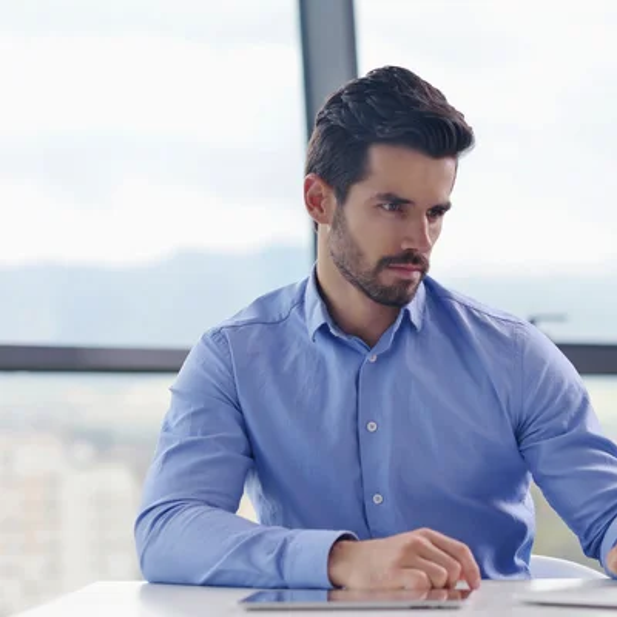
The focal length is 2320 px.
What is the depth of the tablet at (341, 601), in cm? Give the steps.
Edge pixels: (241, 599), (467, 599)
True span ≈ 22.8 cm
Apparent span = 467 - 241 = 226 px
Depth = focal length · true span / apparent span = 2320 · 22.8 / 226 = 234.1 cm
